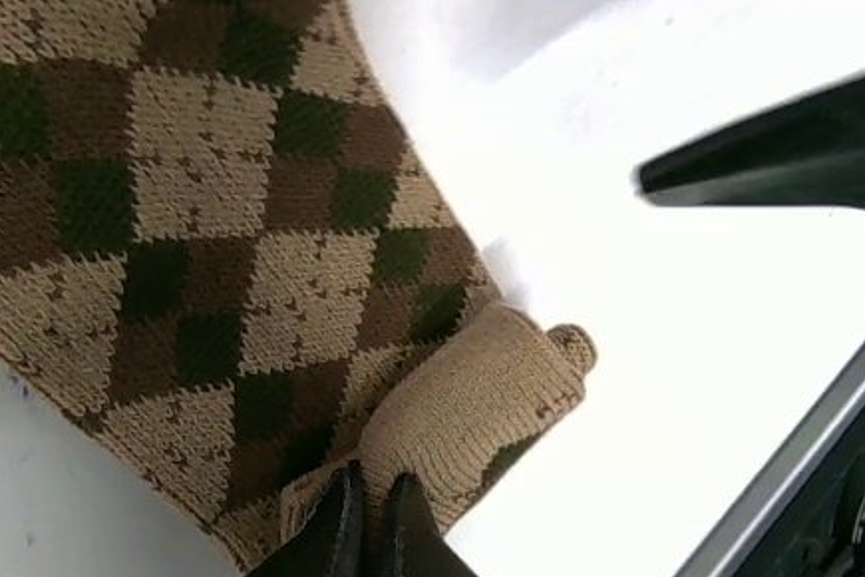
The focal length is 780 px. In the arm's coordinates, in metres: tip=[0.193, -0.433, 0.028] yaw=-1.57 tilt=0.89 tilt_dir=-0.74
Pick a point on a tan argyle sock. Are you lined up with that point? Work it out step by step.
Tan argyle sock: at (106, 134)
Where the gripper would land, going straight down: (333, 464)
Offset right in the picture ~ -0.045 m
Offset up in the picture ~ 0.063 m
Picture right, in the arm's axes = (cos(yaw), sin(yaw)) = (cos(-1.57), sin(-1.57)) = (0.001, -1.000)
Picture up, in the arm's axes = (-sin(yaw), cos(yaw)) = (1.000, 0.001)
Move = offset right * picture right + offset up * picture up = -0.045 * (0.001, -1.000) + 0.063 * (1.000, 0.001) = (0.063, 0.045) m
Target = tip + move = (0.193, -0.433) + (0.063, 0.045) = (0.256, -0.388) m
Distance to move = sqrt(0.063**2 + 0.045**2) = 0.077 m
Lined up (within 0.02 m)? 0.077 >= 0.02, so no
